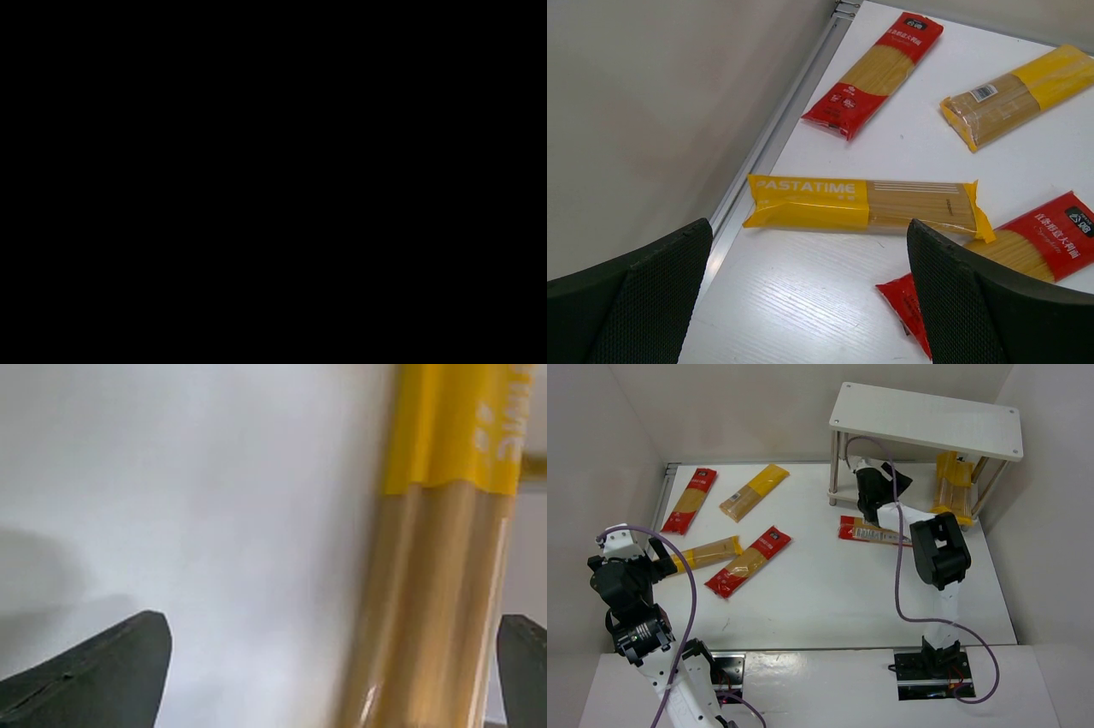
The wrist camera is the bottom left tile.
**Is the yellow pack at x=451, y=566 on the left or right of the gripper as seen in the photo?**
right

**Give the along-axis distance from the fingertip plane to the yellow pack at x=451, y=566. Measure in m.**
0.115 m

